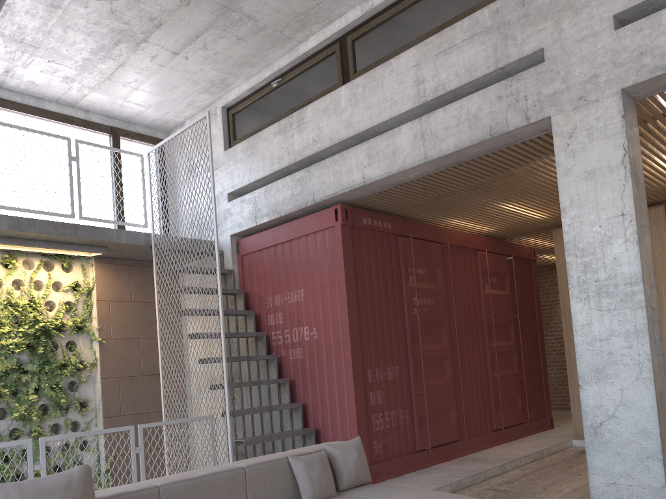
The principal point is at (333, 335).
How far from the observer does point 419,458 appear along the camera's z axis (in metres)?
6.87

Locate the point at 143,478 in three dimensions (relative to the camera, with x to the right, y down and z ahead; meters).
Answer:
(-1.80, 1.36, 5.42)

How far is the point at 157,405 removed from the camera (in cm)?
780

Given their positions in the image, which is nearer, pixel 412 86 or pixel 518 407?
pixel 412 86

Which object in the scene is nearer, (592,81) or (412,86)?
(592,81)

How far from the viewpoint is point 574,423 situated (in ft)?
27.2

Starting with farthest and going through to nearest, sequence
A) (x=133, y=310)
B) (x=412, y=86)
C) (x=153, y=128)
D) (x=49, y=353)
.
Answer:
(x=153, y=128)
(x=133, y=310)
(x=49, y=353)
(x=412, y=86)

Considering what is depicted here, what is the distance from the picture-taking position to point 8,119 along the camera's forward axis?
6989mm

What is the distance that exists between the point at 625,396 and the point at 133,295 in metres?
6.07

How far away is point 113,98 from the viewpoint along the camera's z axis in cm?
742

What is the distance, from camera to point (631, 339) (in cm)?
413

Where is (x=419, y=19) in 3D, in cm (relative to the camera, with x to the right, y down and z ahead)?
(83, -305, 550)

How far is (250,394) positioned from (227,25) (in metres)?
4.22

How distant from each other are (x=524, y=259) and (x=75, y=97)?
23.3 feet

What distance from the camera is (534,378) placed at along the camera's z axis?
30.6ft

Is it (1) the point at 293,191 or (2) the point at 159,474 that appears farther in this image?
(2) the point at 159,474

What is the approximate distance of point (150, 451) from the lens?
7.66 meters

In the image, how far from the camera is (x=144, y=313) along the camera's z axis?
25.6ft

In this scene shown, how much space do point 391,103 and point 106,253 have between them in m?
4.04

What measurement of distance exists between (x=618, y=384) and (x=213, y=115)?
6153mm

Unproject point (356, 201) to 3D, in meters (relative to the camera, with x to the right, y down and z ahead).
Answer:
(0.26, -1.51, 6.42)

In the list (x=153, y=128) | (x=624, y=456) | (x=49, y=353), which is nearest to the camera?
(x=624, y=456)

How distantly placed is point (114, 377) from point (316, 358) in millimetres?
2783
